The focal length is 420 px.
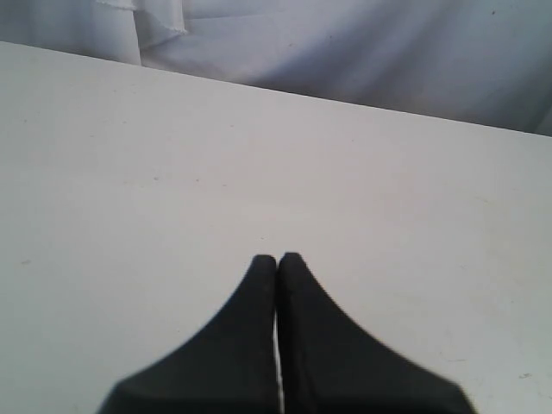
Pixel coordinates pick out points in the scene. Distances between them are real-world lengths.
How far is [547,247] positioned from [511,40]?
0.506 metres

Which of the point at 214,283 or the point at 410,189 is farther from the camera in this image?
the point at 410,189

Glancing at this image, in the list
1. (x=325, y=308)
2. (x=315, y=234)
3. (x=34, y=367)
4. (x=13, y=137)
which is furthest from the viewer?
(x=13, y=137)

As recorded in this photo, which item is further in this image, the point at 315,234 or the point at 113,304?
the point at 315,234

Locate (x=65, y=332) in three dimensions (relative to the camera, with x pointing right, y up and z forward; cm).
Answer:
(-14.3, -9.9, 29.2)

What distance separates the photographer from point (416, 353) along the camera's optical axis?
12.32 inches

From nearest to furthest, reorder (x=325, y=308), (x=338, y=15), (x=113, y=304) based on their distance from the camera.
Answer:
(x=325, y=308) < (x=113, y=304) < (x=338, y=15)

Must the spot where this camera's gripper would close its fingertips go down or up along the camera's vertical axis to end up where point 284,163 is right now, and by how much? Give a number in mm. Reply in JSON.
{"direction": "up", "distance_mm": 61}

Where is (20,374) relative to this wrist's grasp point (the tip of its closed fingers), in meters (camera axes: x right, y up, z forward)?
(-0.159, -0.084, 0.146)

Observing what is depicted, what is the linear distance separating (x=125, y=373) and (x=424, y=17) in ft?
2.497

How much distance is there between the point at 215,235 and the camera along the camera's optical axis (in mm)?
389

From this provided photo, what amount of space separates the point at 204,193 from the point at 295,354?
377 millimetres

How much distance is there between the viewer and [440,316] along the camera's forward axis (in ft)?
1.129

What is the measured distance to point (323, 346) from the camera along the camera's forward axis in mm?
70

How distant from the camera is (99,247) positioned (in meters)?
0.360

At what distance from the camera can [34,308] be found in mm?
305

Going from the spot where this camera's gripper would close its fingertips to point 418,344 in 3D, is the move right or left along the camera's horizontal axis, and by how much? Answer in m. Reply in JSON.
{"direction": "right", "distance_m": 0.106}

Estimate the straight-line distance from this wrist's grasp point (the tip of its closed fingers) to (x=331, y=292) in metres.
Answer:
0.241

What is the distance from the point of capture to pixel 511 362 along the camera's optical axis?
0.317m

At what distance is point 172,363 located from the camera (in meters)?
0.064

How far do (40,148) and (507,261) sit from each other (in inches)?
19.54

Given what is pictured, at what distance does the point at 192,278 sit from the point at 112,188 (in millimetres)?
147

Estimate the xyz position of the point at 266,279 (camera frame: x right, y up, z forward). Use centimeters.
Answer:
(-0.2, -2.1, 9.8)

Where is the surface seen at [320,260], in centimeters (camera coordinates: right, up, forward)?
(4.1, -6.5, 38.0)

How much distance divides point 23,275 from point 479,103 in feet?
2.757

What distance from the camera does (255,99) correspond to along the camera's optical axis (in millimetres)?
656

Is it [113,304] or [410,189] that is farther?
[410,189]
